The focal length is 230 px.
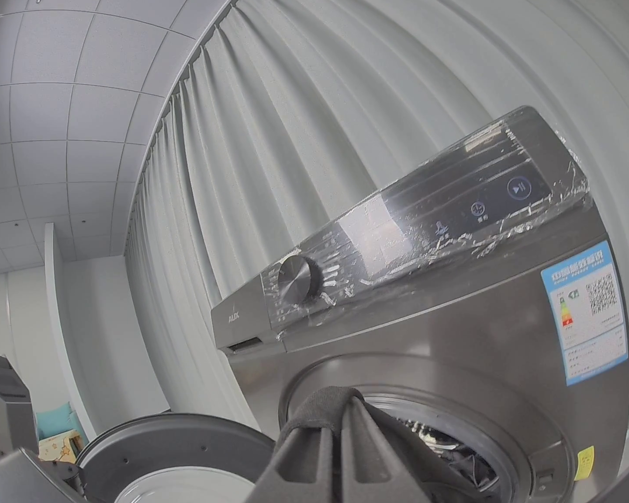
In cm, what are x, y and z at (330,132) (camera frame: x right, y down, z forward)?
(5.3, -44.7, 80.6)

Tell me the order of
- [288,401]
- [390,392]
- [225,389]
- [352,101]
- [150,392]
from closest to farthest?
[390,392] < [288,401] < [352,101] < [225,389] < [150,392]

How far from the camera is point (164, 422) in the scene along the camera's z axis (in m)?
0.26

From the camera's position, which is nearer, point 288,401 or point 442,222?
point 442,222

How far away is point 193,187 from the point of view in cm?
130.0

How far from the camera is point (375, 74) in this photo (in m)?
0.68

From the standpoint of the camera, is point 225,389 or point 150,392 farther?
point 150,392

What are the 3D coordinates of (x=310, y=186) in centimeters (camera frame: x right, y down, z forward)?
(-1.6, -25.9, 89.0)

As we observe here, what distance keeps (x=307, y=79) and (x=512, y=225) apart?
107.5 centimetres

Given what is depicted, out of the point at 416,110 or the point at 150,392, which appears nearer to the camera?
the point at 416,110

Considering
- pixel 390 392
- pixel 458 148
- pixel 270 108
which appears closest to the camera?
pixel 458 148

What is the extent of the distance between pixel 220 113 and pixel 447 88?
3.757 ft

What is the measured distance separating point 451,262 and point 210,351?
1580 millimetres

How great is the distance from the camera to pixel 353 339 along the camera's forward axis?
0.23m

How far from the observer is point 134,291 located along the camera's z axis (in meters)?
3.03

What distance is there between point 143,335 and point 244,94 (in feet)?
12.05

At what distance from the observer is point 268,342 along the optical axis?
32.8 centimetres

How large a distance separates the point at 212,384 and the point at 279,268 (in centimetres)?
162.9

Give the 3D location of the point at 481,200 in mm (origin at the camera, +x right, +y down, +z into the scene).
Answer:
(131, -44, 152)

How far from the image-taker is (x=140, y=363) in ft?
8.96

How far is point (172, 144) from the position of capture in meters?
1.64

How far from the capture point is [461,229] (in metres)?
0.16

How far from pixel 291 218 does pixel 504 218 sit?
799mm
